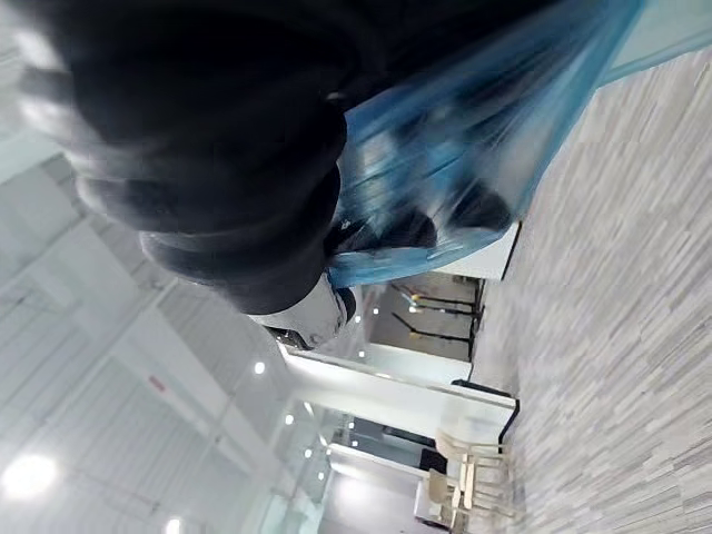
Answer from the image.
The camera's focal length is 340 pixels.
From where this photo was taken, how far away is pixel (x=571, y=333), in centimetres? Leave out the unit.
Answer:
227.4
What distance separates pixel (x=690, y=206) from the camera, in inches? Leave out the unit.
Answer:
50.6
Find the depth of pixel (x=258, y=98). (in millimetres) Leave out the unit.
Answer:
159
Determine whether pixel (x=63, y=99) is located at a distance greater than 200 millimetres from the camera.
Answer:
nope
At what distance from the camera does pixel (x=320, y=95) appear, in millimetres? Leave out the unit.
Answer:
166
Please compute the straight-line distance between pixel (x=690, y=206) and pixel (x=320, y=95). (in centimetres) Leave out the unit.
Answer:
176.3
